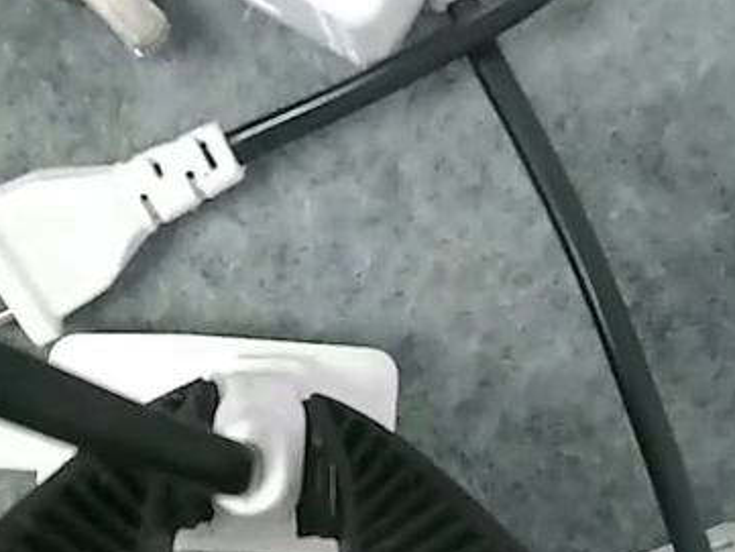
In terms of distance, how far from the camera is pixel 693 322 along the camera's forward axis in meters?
0.153

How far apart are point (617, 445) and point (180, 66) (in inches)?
3.66

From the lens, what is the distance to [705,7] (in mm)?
146

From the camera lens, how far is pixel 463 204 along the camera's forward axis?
0.473 feet

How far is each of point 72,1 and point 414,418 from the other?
83 millimetres

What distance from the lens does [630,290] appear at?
15.1cm

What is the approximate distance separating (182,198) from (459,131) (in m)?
0.043

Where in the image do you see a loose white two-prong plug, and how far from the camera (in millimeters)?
(62, 243), 132 millimeters

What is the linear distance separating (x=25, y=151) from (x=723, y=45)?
0.109 m

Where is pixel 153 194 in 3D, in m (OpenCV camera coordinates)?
(-0.031, -0.012, 0.133)

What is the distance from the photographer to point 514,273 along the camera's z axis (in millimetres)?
148

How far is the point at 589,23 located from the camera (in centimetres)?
14.4

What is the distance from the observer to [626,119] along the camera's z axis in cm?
14.7

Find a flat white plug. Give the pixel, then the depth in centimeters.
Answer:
[345, 375], 14.6 centimeters

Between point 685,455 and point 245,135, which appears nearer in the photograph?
point 245,135

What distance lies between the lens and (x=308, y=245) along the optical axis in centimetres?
14.3

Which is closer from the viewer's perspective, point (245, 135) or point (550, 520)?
point (245, 135)

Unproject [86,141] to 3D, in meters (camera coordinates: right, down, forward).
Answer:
(-0.042, -0.020, 0.135)
